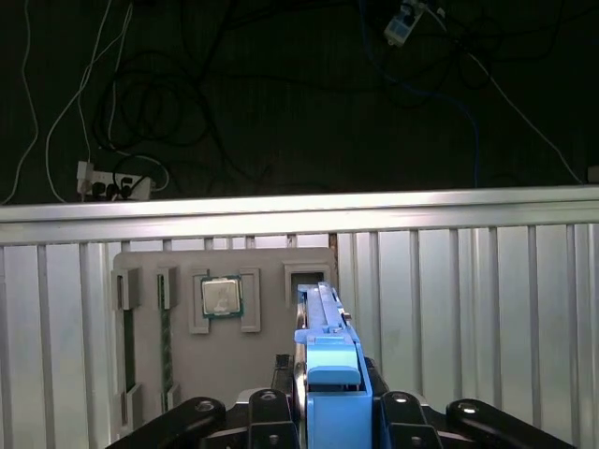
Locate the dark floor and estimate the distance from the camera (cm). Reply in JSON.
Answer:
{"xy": [281, 94], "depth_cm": 118.5}

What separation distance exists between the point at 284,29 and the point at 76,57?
26.50 inches

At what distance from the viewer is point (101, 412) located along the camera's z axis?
1.162 feet

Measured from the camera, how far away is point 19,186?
116.8 centimetres

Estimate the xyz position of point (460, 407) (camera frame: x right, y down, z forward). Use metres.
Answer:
(0.046, 0.051, 0.106)

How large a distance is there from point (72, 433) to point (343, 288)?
297mm

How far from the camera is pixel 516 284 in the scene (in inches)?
14.48

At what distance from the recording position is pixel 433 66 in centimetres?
120.5

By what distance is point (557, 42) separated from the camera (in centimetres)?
122.4

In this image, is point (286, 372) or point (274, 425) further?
point (286, 372)

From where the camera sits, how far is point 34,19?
1172 mm

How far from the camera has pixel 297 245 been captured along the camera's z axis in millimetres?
359

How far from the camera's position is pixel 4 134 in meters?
1.17

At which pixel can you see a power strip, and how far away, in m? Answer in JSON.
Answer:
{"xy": [112, 185], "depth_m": 1.130}

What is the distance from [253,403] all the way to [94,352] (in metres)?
0.32

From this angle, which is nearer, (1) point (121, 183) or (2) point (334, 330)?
(2) point (334, 330)

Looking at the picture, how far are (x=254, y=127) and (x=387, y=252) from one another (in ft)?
3.02

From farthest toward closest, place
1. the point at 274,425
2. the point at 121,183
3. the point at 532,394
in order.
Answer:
the point at 121,183, the point at 532,394, the point at 274,425

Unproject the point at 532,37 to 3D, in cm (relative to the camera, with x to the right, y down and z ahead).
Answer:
(77.4, -63.8, 121.9)
